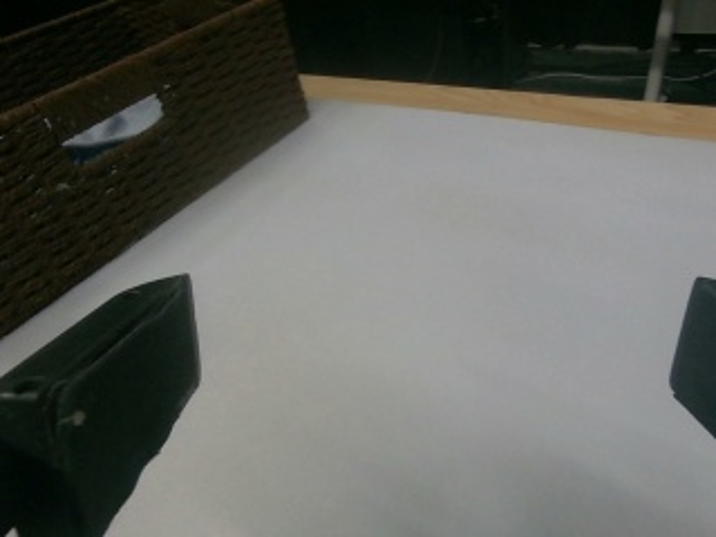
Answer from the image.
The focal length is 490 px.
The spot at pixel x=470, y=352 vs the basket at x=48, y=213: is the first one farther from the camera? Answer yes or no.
no
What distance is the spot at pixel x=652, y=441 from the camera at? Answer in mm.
About 194 mm.
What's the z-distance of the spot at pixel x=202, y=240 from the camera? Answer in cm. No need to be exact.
Its depth is about 38 cm.
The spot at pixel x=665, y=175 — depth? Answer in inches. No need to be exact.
The depth is 13 in.
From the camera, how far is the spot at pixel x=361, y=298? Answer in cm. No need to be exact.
That's 29 cm.
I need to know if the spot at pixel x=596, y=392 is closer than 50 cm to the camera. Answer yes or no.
yes
